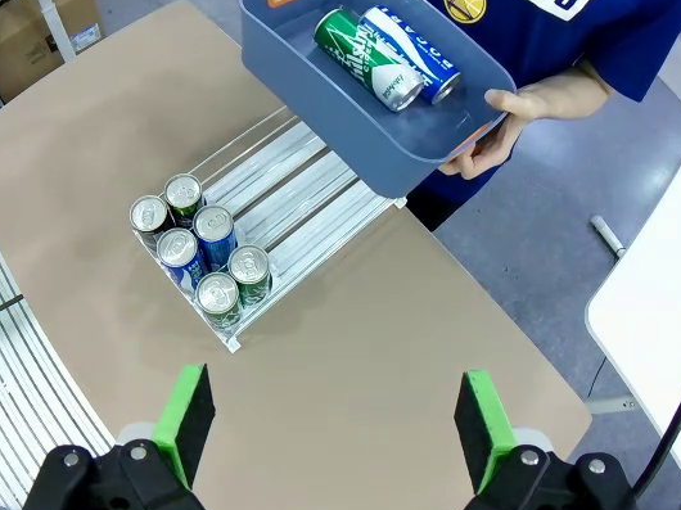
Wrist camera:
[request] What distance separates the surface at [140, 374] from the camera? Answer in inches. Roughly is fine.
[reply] 24in
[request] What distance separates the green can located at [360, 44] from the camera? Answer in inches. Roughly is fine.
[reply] 19in
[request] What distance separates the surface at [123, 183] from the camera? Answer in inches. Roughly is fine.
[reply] 28in
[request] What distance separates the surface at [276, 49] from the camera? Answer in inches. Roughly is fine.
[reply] 17in
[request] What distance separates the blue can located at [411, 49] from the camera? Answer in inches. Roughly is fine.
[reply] 19in
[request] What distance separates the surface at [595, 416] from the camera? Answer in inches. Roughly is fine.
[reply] 65in
